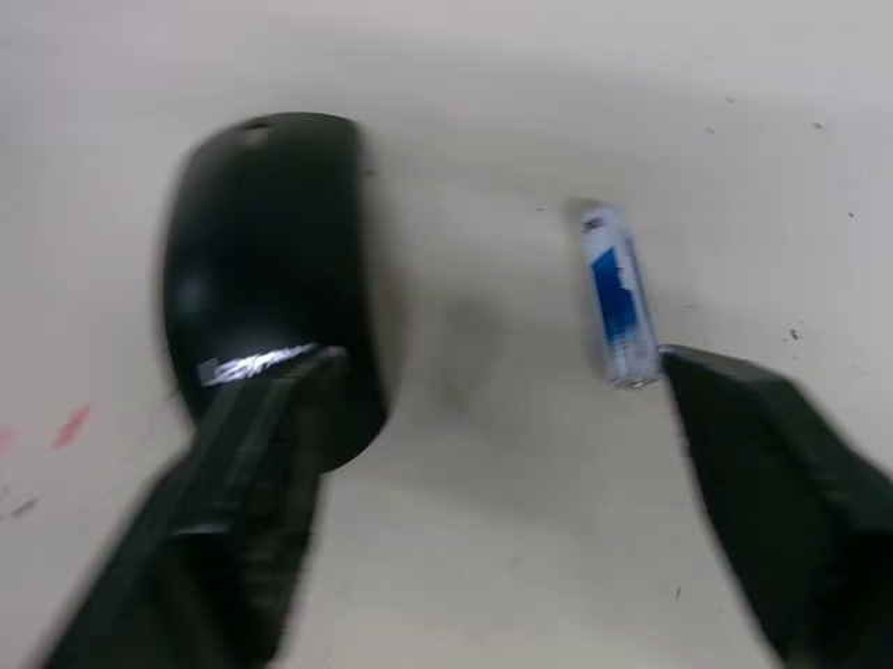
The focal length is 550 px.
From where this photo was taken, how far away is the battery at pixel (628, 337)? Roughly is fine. Roughly 14 cm from the viewpoint.
